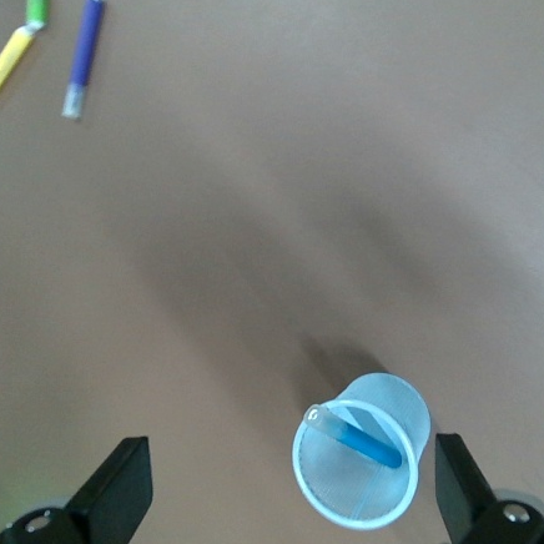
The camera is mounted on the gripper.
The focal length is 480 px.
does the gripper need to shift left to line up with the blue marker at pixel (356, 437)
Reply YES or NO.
NO

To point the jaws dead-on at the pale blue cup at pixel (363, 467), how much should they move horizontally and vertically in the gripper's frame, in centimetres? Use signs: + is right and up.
[4.5, -13.2]

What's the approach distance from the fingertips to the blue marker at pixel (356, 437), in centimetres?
18.3

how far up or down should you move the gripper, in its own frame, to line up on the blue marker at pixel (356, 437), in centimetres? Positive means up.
-8.8

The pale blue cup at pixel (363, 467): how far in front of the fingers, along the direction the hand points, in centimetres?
21.9

